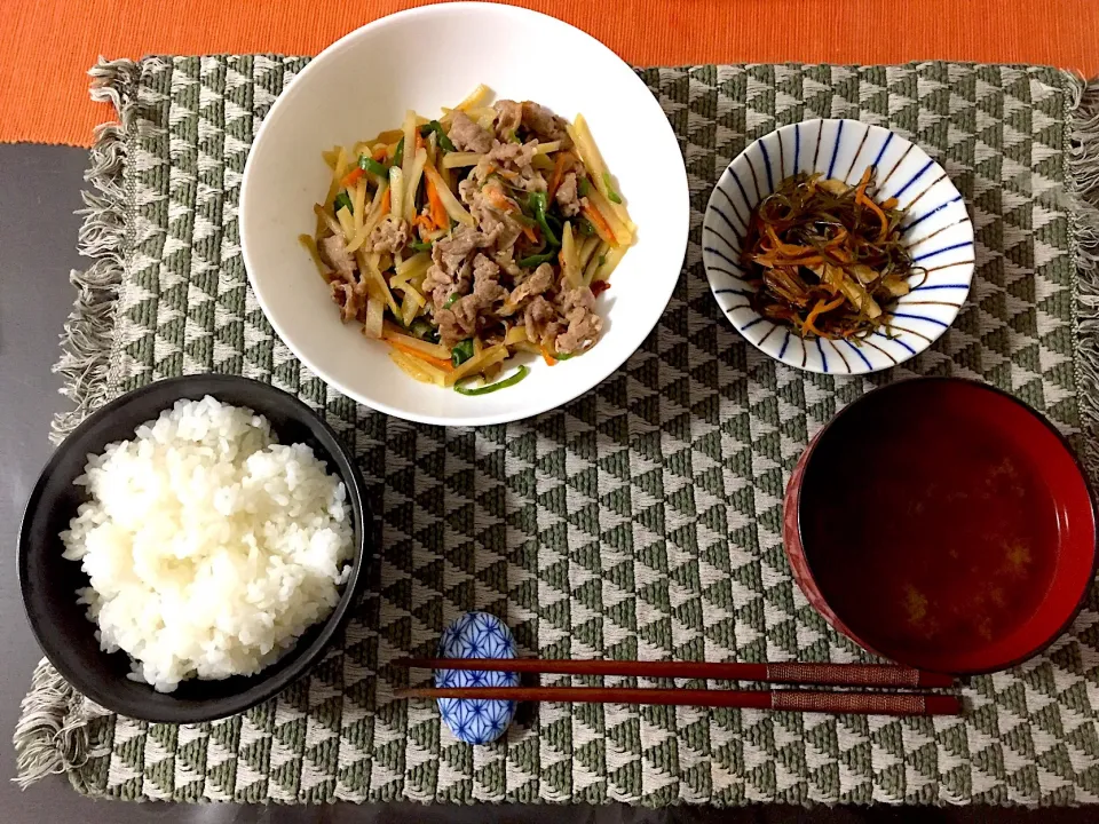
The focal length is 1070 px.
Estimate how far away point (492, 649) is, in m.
0.425
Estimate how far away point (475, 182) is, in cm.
42.5
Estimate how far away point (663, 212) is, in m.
0.419
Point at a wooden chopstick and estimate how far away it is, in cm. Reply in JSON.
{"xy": [705, 700], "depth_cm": 41.0}
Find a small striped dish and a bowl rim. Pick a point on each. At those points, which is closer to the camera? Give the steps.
Small striped dish: at (919, 230), depth ≈ 43.3 cm
Bowl rim: at (261, 682), depth ≈ 39.1 cm
Compare the depths: 39.1 < 43.3
Closer: bowl rim
